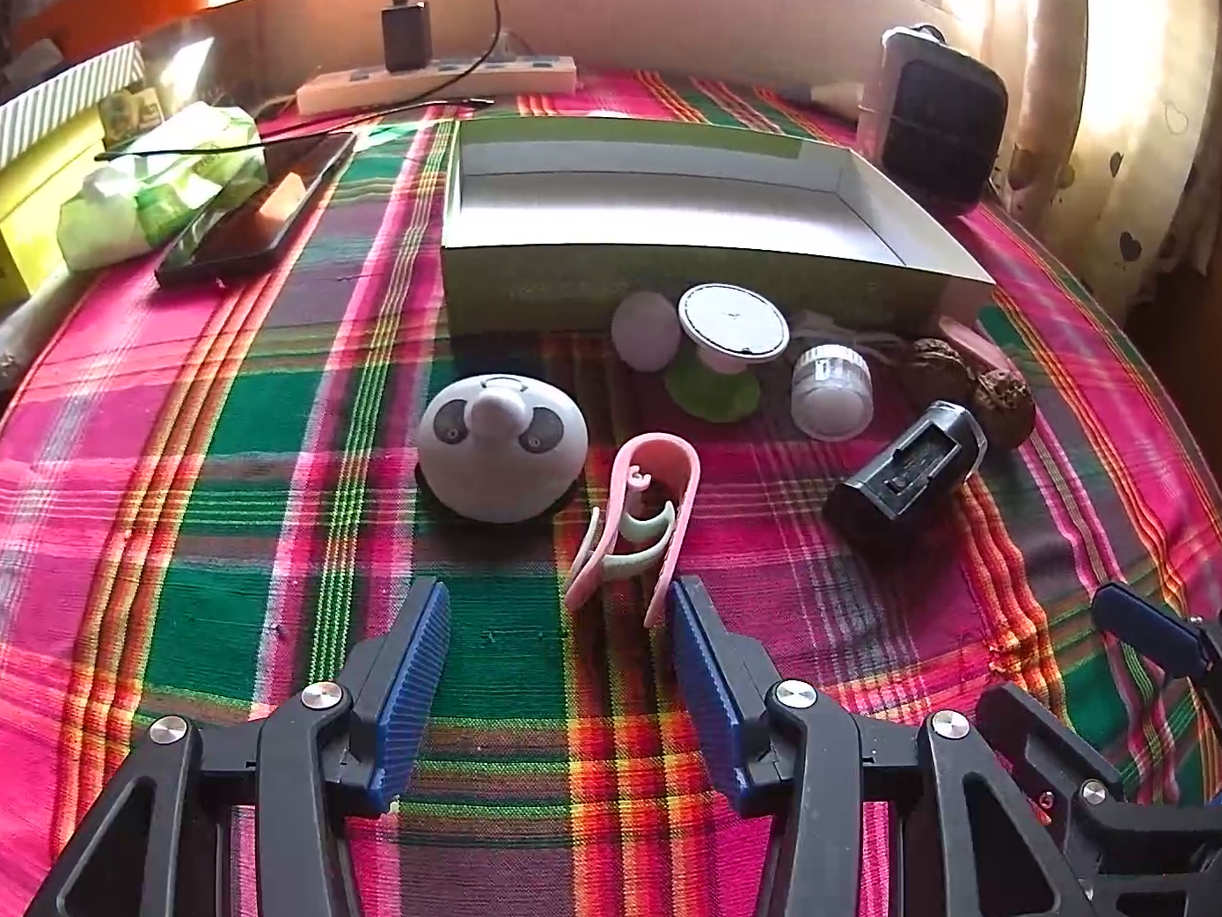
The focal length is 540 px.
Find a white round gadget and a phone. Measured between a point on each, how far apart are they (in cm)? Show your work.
White round gadget: at (501, 443), depth ≈ 13.4 cm
Phone: at (242, 241), depth ≈ 21.7 cm
Difference in the image plane ≈ 17.1 cm
Depth difference = 21.7 - 13.4 = 8.3 cm
Distance = √(difference in the image plane² + depth difference²) = √(17.1² + 8.3²) = 19.0 cm
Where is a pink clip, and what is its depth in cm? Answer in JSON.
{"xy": [668, 459], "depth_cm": 13.7}
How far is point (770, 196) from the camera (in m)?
0.272
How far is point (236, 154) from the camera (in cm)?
26.5
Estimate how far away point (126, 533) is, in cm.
13.0
